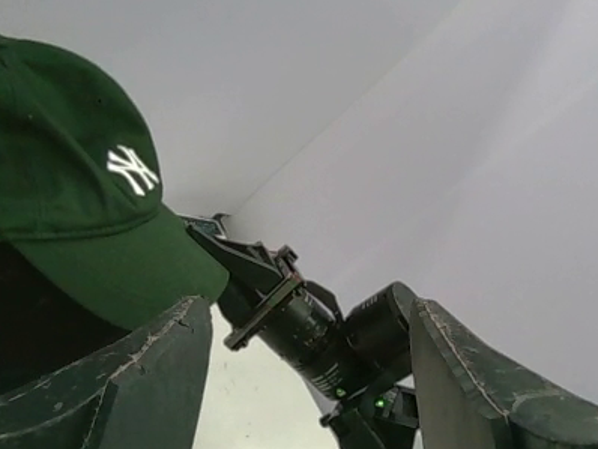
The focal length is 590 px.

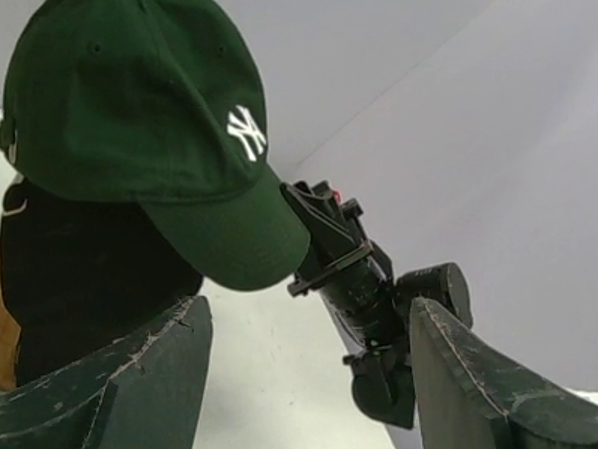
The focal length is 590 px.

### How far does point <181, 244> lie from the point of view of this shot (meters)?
around 0.383 meters

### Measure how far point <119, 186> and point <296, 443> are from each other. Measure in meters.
around 0.502 meters

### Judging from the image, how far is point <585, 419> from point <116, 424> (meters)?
around 0.065 meters

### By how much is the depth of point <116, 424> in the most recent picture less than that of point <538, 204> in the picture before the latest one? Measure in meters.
0.751 meters

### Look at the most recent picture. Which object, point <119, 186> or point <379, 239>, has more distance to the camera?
point <379, 239>

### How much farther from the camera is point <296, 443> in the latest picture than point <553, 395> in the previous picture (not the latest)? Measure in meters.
0.660 meters

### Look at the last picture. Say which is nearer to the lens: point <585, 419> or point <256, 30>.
point <585, 419>

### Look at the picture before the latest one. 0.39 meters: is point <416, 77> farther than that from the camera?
yes

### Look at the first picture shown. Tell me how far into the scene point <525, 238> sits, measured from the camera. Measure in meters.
around 0.845 meters

